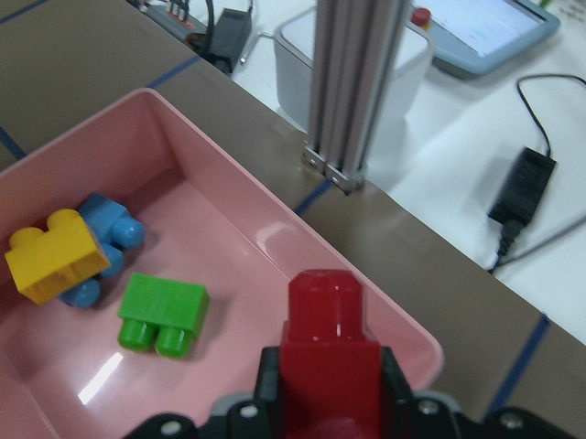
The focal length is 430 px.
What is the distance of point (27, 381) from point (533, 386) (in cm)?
42.1

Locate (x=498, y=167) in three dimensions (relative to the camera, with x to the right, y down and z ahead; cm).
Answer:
(26.9, -6.9, 56.3)

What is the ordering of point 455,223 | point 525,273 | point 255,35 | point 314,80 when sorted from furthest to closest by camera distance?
point 255,35, point 455,223, point 525,273, point 314,80

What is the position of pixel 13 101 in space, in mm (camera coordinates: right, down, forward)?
(-333, -140, 500)

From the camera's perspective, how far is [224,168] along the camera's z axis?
1.150ft

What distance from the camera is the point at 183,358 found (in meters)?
0.360

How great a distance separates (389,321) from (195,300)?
15.6 cm

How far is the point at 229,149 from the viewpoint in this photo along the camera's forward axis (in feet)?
1.545

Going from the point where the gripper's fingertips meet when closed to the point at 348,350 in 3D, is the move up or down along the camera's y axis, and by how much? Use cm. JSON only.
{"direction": "up", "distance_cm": 1.8}

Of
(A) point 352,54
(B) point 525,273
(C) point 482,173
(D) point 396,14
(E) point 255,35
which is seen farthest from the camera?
(E) point 255,35

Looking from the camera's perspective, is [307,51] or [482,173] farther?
[482,173]

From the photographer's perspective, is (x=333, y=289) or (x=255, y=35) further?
(x=255, y=35)

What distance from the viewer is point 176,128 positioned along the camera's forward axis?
377mm

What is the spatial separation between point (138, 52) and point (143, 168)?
0.688ft

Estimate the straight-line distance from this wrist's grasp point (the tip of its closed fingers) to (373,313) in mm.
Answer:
155

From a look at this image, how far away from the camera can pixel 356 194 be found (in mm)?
443

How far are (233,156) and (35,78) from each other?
277 millimetres

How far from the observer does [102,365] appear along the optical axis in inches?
14.00

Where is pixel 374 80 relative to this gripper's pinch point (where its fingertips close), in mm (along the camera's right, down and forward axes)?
(48, -161, 156)

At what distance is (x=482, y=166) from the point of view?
1.847ft

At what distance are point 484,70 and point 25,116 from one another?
606 millimetres

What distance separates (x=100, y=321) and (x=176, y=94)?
27.8cm

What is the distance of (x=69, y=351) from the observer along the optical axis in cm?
36.0

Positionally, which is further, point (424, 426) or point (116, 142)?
point (116, 142)

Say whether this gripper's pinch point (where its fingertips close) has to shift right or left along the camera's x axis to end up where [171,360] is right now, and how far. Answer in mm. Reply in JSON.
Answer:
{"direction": "left", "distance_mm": 116}

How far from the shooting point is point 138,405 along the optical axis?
0.341 m

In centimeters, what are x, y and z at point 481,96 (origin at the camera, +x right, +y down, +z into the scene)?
(27.3, -18.1, 62.5)
